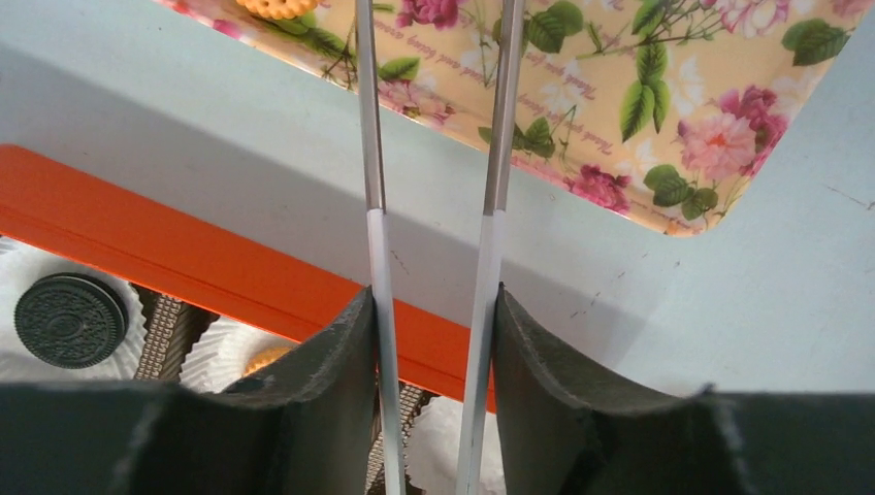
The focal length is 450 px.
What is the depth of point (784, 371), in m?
0.250
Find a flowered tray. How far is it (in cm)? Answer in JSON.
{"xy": [667, 83], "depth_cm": 19.1}
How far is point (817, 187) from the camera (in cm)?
21.3
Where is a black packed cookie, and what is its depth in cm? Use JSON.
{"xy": [71, 311], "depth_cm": 20.6}
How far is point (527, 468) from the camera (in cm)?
8.1
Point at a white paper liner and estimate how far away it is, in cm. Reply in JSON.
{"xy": [28, 263], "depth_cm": 20.1}
